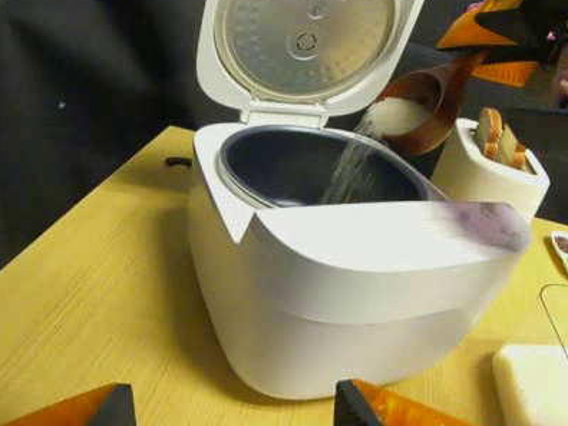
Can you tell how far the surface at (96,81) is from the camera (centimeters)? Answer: Its depth is about 77.8 cm.
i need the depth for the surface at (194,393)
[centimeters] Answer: Close to 34.2 cm.
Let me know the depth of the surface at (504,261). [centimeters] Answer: The surface at (504,261) sits about 29.8 cm away.
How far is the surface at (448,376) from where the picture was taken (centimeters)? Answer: Depth: 41.2 cm.
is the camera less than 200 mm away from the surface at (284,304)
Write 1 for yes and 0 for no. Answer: 0
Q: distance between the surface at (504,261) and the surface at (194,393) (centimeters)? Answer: Close to 26.3 cm.
